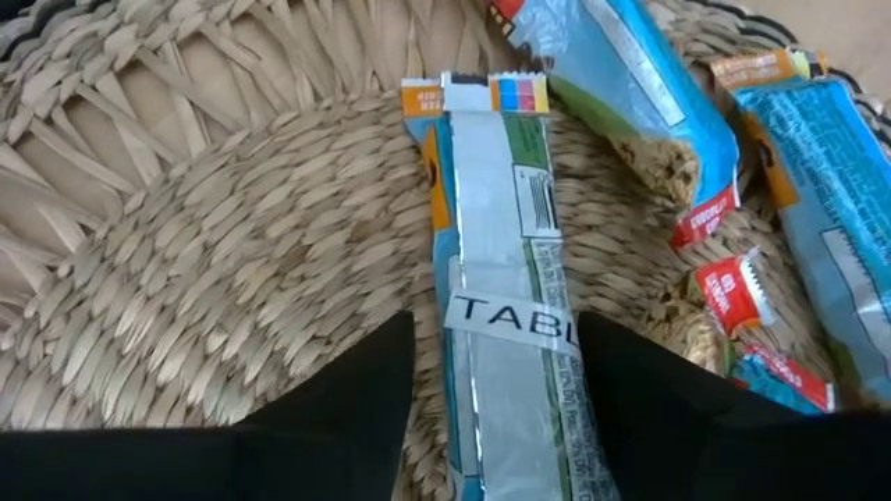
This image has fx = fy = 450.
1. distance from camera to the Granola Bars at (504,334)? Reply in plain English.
The estimated depth of the Granola Bars at (504,334) from the camera is 0.097 m.
